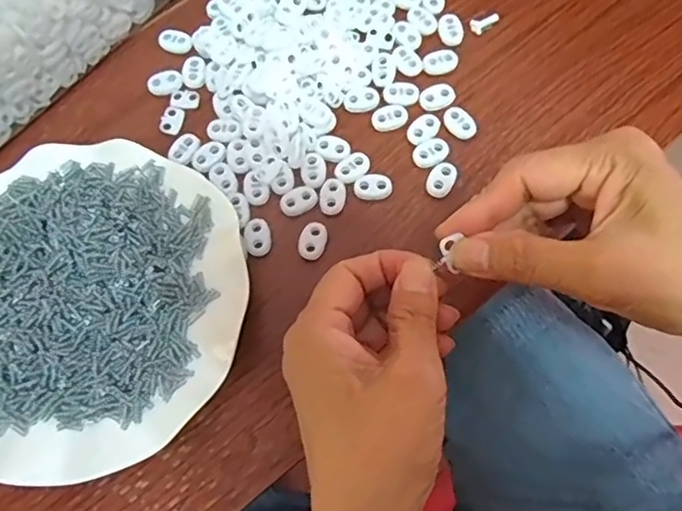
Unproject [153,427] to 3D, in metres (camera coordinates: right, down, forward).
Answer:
(-0.095, 0.087, 0.294)

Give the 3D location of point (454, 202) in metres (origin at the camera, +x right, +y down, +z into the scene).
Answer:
(0.068, -0.032, 0.350)

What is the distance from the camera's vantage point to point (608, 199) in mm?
233

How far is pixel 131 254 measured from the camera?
326 mm

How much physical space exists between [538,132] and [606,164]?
0.139 meters

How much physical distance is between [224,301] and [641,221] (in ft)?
0.680

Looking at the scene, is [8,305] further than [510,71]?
No

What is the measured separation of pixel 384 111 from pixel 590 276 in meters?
0.184

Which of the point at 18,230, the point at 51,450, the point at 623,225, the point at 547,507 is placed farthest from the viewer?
the point at 547,507

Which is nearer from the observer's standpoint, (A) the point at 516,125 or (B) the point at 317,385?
(B) the point at 317,385

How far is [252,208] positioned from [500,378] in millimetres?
224

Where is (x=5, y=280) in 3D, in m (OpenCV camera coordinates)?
(-0.184, 0.014, 0.318)

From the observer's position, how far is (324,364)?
23.1cm

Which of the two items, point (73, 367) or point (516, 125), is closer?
point (73, 367)

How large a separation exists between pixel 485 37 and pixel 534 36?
3.2 centimetres

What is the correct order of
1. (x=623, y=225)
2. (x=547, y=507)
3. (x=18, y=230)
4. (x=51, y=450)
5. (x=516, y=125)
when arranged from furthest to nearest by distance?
1. (x=547, y=507)
2. (x=516, y=125)
3. (x=18, y=230)
4. (x=51, y=450)
5. (x=623, y=225)

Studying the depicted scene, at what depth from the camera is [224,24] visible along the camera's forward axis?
0.386 meters

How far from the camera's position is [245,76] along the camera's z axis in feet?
1.213

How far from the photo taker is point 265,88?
0.365m

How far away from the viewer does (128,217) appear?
1.090ft

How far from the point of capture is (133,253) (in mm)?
326

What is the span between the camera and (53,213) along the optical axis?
329mm

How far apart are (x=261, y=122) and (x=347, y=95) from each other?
5.8 centimetres
